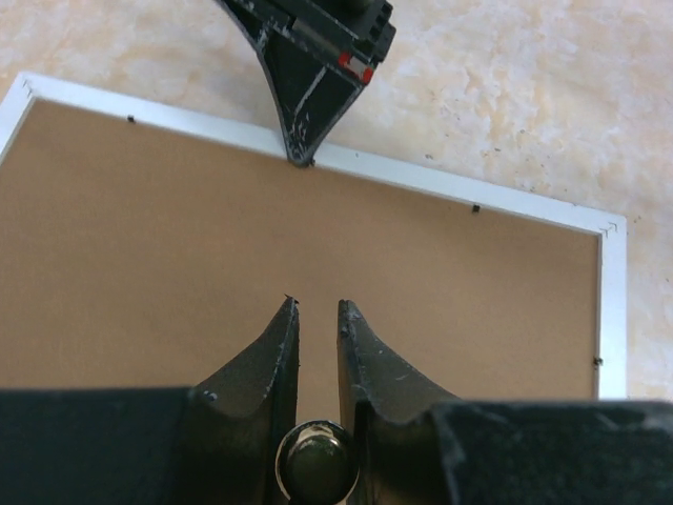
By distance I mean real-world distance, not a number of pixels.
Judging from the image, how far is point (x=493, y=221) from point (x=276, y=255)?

It's about 16.2 centimeters.

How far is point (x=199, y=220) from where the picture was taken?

About 31.5 centimeters.

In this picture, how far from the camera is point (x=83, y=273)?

Roughly 29.4 centimeters.

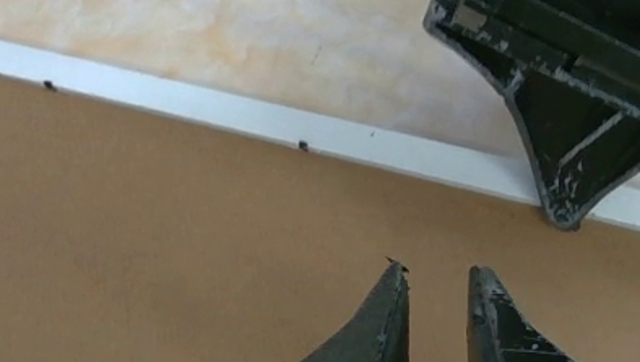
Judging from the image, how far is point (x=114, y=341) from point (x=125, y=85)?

It's about 13.4 centimeters.

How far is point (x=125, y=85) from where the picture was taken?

About 38.6 centimeters.

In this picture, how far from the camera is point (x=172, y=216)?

Roughly 35.0 centimeters.

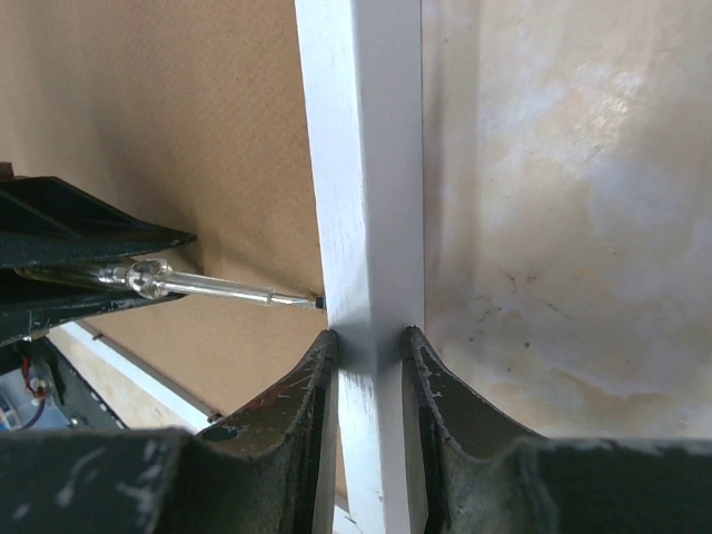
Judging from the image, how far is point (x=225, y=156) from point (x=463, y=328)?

It's about 11.8 centimeters.

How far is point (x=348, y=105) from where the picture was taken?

About 11.7 centimeters.

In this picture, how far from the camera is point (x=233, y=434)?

Roughly 7.4 centimeters.

